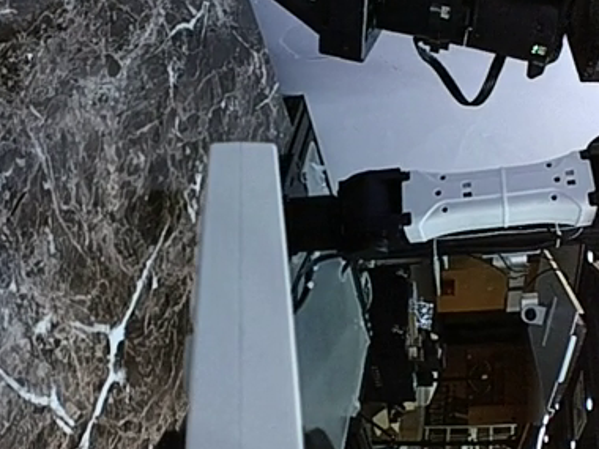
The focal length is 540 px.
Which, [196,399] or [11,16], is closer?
[196,399]

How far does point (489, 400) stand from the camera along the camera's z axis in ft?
16.53

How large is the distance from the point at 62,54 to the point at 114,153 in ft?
0.25

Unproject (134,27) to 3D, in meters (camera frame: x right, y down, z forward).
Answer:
(-0.117, -0.141, 0.357)

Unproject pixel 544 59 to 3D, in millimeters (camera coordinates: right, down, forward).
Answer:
(142, -90, 277)

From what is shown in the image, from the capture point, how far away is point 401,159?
80.1 centimetres

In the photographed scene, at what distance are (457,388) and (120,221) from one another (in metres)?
5.34

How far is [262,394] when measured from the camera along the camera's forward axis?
9.1 centimetres

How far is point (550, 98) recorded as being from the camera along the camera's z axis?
2.233 ft

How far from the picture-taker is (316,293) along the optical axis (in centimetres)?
73.9

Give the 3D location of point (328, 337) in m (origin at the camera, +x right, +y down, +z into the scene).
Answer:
(0.045, 0.169, 0.800)

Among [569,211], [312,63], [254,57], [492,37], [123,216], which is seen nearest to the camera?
[492,37]

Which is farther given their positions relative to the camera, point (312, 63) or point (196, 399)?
point (312, 63)

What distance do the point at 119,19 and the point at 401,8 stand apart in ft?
0.63

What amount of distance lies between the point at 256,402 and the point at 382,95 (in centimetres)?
68.6

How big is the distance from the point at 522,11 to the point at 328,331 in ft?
2.00

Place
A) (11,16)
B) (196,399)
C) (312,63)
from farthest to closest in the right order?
(312,63) > (11,16) > (196,399)

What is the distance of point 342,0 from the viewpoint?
0.27 m

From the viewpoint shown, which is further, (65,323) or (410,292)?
(410,292)

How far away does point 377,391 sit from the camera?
12.778ft

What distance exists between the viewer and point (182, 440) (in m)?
0.09

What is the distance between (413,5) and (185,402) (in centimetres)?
32.5

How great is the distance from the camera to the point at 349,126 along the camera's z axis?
0.78 m
